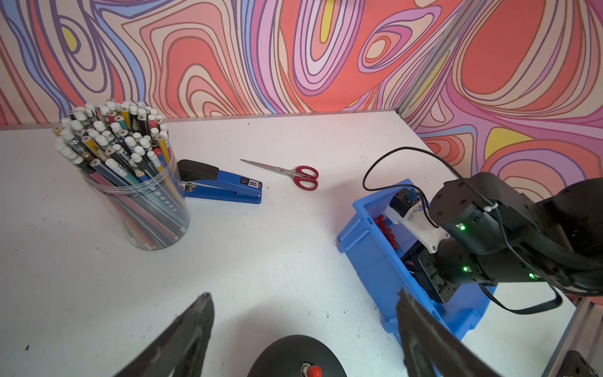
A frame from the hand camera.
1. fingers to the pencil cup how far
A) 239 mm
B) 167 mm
A
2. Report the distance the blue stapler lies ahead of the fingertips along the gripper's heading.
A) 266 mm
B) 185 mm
A
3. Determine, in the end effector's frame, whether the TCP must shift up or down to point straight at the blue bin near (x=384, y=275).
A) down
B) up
A
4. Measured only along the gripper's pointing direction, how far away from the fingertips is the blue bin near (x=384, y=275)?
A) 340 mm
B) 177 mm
B
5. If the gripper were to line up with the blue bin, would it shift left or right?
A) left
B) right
B
